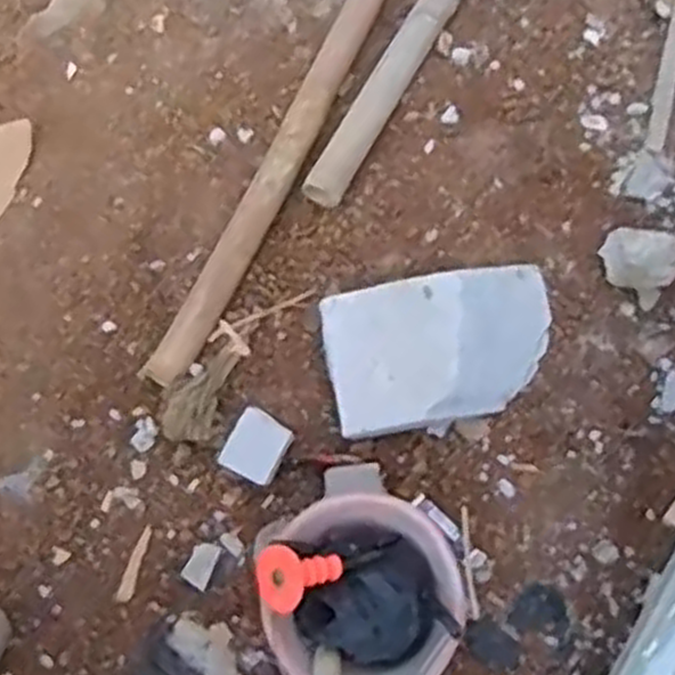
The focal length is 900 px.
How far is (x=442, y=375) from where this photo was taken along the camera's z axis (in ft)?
4.102

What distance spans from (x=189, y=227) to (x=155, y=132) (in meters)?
0.184

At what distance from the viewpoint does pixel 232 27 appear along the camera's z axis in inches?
60.62

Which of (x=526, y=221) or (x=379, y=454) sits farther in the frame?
(x=526, y=221)

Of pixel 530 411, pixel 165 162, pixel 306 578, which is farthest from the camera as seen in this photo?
pixel 165 162

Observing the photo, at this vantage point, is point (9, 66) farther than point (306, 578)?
Yes

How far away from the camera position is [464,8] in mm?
1544

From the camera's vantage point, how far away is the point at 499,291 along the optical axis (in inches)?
51.19

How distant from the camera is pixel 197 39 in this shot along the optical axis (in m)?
1.528

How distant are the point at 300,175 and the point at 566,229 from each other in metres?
0.426

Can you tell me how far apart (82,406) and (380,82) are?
68.0 cm

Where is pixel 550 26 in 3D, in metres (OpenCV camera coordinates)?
(0.365, -0.534, 1.544)

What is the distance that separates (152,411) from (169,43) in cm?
64.5

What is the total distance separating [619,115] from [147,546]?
102.0cm

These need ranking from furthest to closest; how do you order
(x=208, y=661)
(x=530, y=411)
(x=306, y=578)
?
(x=530, y=411), (x=208, y=661), (x=306, y=578)

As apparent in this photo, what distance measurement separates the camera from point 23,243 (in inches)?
54.78

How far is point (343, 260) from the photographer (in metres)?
1.406

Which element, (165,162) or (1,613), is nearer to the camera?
(1,613)

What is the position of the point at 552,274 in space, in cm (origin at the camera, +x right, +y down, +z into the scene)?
(33.2, -9.8, 139.3)

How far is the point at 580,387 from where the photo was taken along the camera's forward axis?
52.99 inches

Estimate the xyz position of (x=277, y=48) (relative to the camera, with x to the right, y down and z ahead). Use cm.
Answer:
(-10.2, -49.2, 152.2)

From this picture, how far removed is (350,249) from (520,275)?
26.7 centimetres

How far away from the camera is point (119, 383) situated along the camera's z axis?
1336mm
